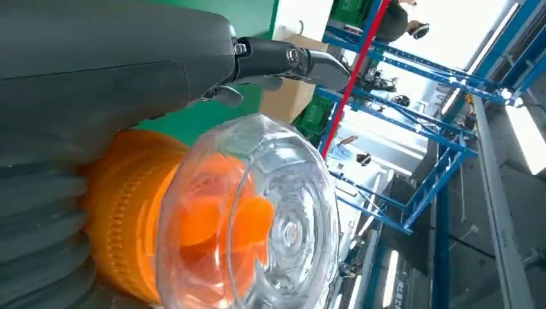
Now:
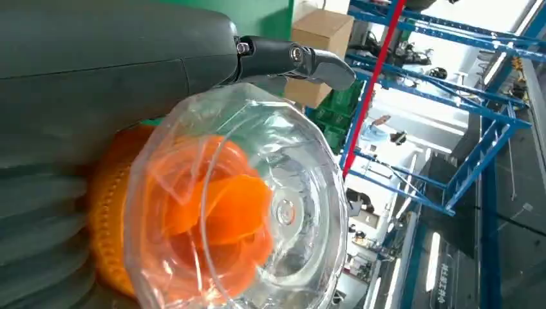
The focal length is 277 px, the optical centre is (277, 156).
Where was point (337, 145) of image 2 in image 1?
hidden
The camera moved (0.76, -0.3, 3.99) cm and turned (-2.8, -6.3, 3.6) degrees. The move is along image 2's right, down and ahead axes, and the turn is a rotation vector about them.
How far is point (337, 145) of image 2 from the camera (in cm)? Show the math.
Match in image 1: hidden, so can't triangulate
Depth ≈ 321.7 cm
